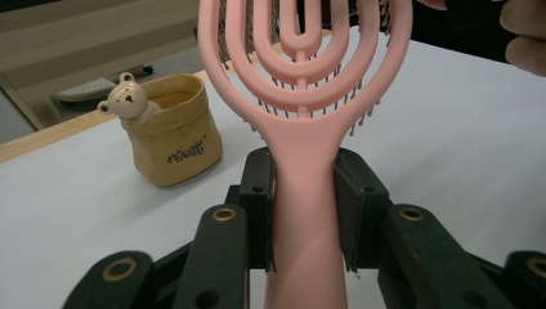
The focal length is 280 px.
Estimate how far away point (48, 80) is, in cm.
115.6
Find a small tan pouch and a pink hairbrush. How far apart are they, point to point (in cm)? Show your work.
Small tan pouch: at (177, 140), depth: about 23.7 cm
Pink hairbrush: at (301, 137), depth: about 8.3 cm
Gap in the image plane: about 9.1 cm
Depth gap = 23.7 - 8.3 = 15.4 cm
Total distance = sqrt(gap in the image plane^2 + depth gap^2) = sqrt(9.1^2 + 15.4^2) = 17.9 cm
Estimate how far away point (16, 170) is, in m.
0.311
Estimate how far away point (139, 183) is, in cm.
27.4
